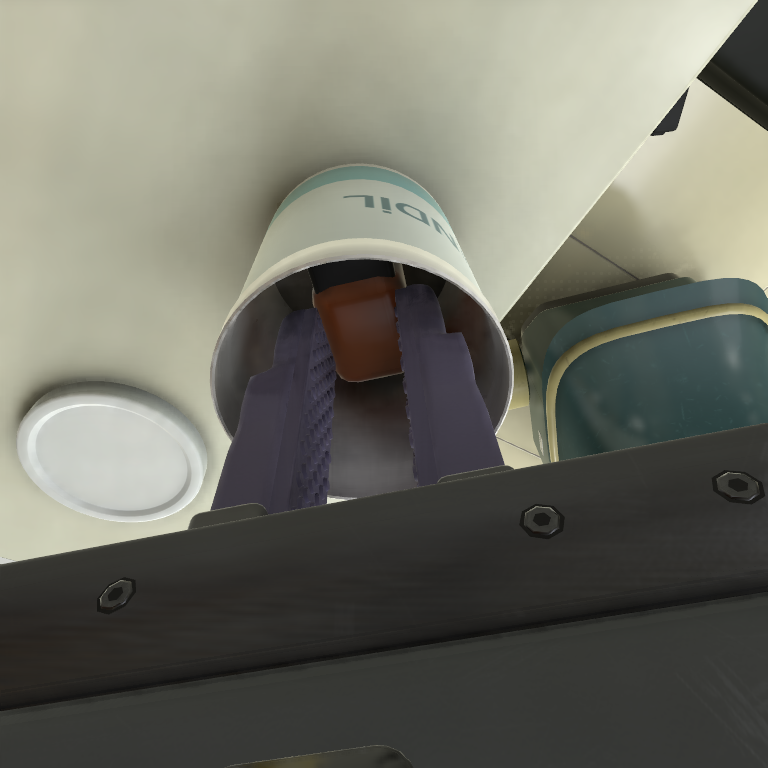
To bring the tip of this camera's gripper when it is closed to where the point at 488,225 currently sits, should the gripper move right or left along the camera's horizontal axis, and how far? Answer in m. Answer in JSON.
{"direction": "right", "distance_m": 0.042}

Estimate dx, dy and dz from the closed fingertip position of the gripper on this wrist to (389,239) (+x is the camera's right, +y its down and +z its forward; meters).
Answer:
(0.007, -0.015, -0.037)

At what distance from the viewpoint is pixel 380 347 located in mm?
162

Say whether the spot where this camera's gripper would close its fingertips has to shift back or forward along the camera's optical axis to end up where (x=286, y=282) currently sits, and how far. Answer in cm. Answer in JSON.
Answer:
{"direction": "forward", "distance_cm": 4.2}

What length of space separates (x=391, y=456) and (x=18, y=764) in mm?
113

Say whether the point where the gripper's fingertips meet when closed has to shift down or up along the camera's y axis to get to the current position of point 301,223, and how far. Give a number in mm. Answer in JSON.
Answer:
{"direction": "up", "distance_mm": 24}

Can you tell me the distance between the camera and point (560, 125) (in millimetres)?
169

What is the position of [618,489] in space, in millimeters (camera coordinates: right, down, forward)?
(26, 12, 60)

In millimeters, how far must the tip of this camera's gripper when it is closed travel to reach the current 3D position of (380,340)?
10

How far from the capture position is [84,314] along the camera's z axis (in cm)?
19.9

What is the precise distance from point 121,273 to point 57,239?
22 mm

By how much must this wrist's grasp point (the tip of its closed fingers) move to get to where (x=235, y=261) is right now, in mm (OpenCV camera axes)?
(-47, -28, 38)

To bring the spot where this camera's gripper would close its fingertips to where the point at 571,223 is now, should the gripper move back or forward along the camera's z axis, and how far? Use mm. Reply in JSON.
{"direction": "forward", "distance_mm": 36}

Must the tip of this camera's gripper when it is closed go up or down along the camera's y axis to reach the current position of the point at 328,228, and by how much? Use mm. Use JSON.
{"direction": "up", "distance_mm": 19}

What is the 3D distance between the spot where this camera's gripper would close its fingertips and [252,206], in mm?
64

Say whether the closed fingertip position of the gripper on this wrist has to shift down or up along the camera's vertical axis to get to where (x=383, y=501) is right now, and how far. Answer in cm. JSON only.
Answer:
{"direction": "down", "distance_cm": 3.0}

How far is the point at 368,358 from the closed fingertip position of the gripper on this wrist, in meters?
0.015

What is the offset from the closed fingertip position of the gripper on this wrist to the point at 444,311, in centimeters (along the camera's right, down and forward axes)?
(2.7, -1.0, 3.7)

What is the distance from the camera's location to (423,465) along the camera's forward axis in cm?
8.9

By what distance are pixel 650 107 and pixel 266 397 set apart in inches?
5.89
